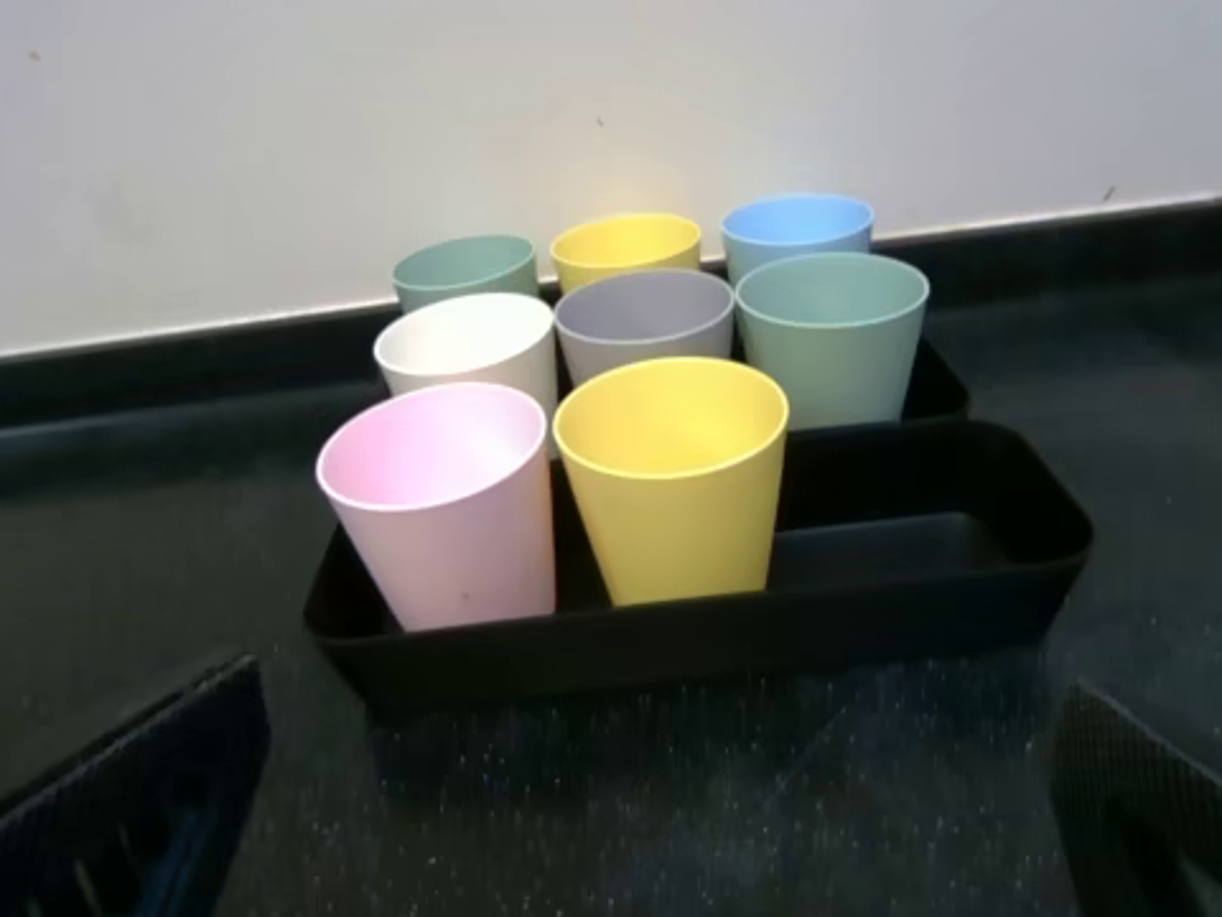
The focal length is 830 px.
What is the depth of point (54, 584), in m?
0.378
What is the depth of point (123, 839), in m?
0.082
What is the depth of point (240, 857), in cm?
24.9
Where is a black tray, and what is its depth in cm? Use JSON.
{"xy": [933, 531], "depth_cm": 32.5}
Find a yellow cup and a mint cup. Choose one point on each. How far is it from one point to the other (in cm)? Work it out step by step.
Yellow cup: pixel (668, 429), depth ≈ 29.4 cm
Mint cup: pixel (815, 357), depth ≈ 31.1 cm
Difference in the image plane ≈ 6.3 cm
Depth difference = 31.1 - 29.4 = 1.7 cm
Straight-line distance = sqrt(difference in the image plane^2 + depth difference^2) = sqrt(6.3^2 + 1.7^2) = 6.5 cm
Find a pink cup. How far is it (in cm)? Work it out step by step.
Pixel: (431, 467)
Edge pixels: (424, 392), (453, 624)
Apparent span = sqrt((453 - 424)^2 + (624 - 392)^2) = 234 px
Real span ≈ 8.4 cm
Distance = focal length * real span / apparent span = 830 * 8.4 / 234 = 29.8 cm
